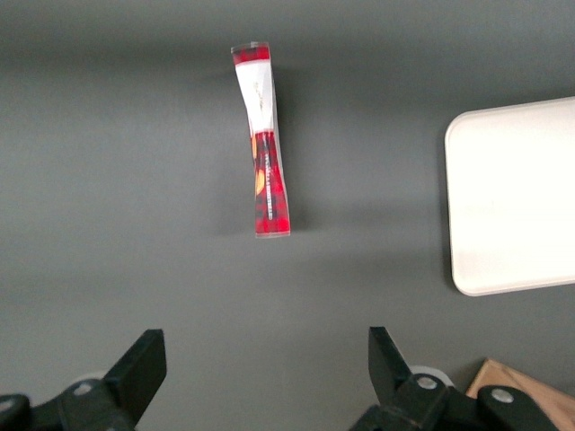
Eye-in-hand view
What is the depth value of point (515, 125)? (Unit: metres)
0.48 m
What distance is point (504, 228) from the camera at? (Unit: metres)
0.51 m
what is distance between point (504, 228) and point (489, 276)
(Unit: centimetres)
7 cm
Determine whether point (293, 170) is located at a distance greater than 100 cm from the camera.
No
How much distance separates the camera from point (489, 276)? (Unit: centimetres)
52 cm
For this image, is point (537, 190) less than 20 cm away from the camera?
No
